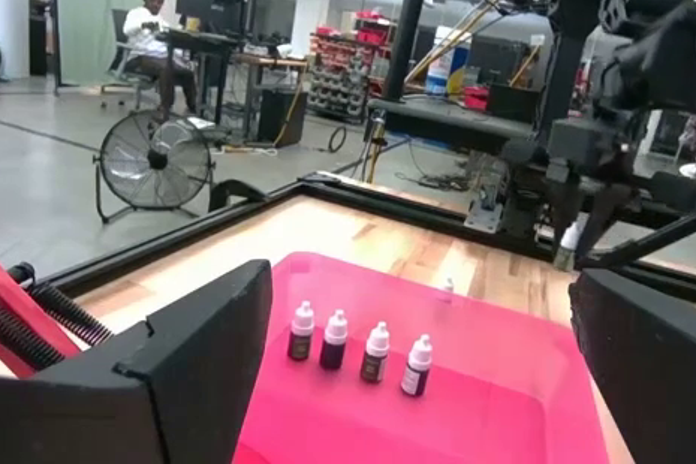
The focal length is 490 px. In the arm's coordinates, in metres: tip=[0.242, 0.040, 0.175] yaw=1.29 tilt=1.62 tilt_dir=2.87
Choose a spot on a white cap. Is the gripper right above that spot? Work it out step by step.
White cap: at (304, 322)
Spot straight below the gripper: below the image
Gap right in the image ≈ -0.048 m
Gap up in the image ≈ 0.277 m
Image right, in the arm's axes = (cos(yaw), sin(yaw)) = (cos(1.29), sin(1.29)) = (0.277, 0.961)
Image up, in the arm's axes = (-sin(yaw), cos(yaw)) = (-0.961, 0.277)
Move = gap right * image right + gap up * image up = -0.048 * (0.277, 0.961) + 0.277 * (-0.961, 0.277) = (-0.279, 0.031) m
Goal = tip + move = (0.242, 0.040) + (-0.279, 0.031) = (-0.037, 0.071) m
Length of the move = sqrt((-0.279)^2 + 0.031^2) = 0.281 m
Lined up (within 0.02 m)? 0.281 >= 0.02, so no
